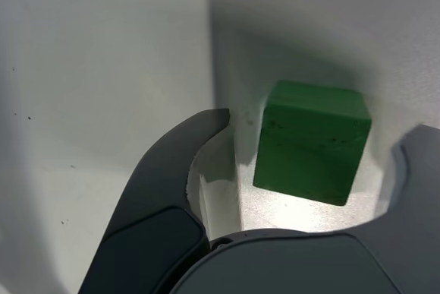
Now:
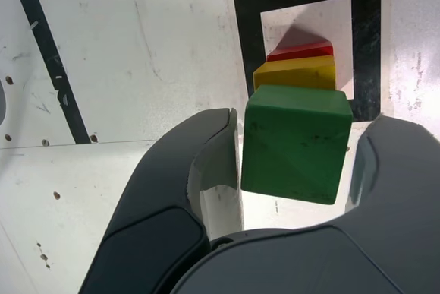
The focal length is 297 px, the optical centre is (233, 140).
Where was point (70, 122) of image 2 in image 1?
out of view
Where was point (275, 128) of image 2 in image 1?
moved
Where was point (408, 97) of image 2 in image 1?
out of view
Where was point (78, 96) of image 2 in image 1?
out of view
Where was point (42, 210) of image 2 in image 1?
out of view
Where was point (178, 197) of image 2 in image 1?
on the gripper
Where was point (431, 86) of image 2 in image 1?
out of view
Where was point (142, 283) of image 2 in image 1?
on the gripper
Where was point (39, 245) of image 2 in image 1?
out of view
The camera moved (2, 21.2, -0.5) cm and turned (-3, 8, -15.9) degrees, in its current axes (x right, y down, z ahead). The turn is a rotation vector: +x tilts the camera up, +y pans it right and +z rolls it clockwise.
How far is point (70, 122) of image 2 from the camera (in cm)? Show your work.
Same point in image 1: out of view, so can't triangulate
Depth ~ 29.6 cm
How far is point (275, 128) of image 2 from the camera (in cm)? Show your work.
Same point in image 1: it moved, so can't triangulate
Depth ~ 10.8 cm
